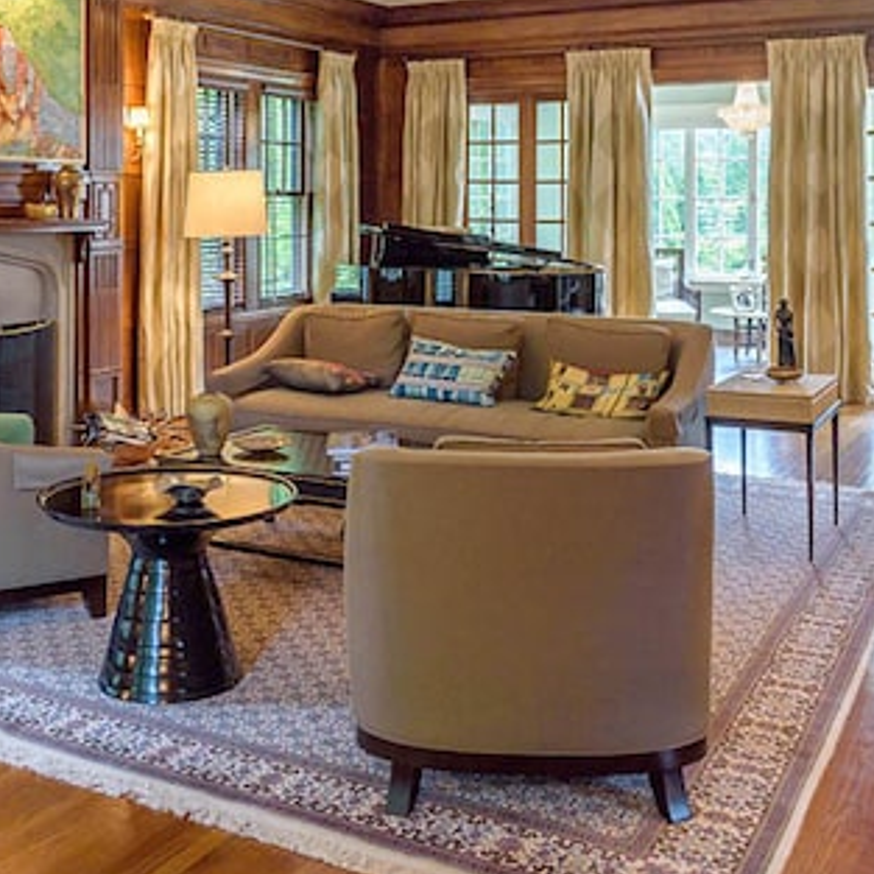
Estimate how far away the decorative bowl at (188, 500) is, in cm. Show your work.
Edges: (165, 486), (222, 485)
Real size: about 15.8 cm
Apparent size = sqrt((222 - 165)^2 + (486 - 485)^2) = 57 px
Focal length: about 1330 px
Depth = focal length * real size / apparent size = 1330 * 15.8 / 57 = 368.7 cm
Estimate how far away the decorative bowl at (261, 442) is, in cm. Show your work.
Edges: (229, 443), (286, 439)
Real size: about 22.0 cm
Apparent size = sqrt((286 - 229)^2 + (443 - 439)^2) = 57 px
Depth = focal length * real size / apparent size = 1330 * 22.0 / 57 = 513.3 cm
